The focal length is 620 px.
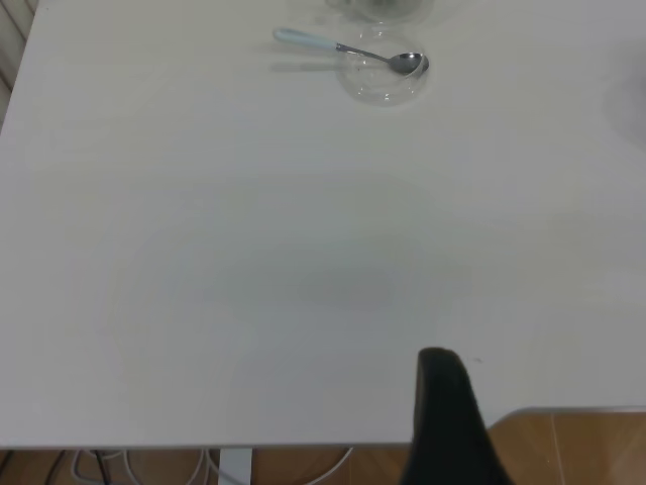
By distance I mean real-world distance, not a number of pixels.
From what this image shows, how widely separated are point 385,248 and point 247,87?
0.210 m

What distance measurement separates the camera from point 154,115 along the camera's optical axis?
1.882 feet

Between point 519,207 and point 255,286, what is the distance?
0.231m

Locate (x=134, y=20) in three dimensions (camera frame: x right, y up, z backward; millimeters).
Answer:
(-195, 230, -625)

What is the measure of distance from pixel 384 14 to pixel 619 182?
278mm

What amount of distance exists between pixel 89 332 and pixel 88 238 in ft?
0.273

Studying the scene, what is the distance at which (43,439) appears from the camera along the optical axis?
449mm

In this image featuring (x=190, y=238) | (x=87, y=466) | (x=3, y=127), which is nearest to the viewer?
(x=190, y=238)

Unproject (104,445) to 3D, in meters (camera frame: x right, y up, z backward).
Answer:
(-0.161, -0.140, -0.447)

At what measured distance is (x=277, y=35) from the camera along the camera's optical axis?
606 mm

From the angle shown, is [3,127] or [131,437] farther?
[3,127]

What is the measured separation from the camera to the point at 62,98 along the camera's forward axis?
58.4 cm

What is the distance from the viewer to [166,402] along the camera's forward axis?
459 mm

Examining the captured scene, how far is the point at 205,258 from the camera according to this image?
1.672ft

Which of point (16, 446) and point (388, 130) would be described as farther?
point (388, 130)

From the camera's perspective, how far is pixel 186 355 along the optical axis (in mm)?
474

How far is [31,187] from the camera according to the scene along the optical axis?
0.542 m

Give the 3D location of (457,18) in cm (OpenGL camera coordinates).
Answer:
(12.7, 23.0, -62.0)

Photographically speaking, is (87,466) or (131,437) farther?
(87,466)

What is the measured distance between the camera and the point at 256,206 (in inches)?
20.88

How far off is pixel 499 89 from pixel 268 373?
0.337m

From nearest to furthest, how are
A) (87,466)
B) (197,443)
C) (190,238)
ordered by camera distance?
1. (197,443)
2. (190,238)
3. (87,466)

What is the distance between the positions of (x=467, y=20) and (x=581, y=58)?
115 mm
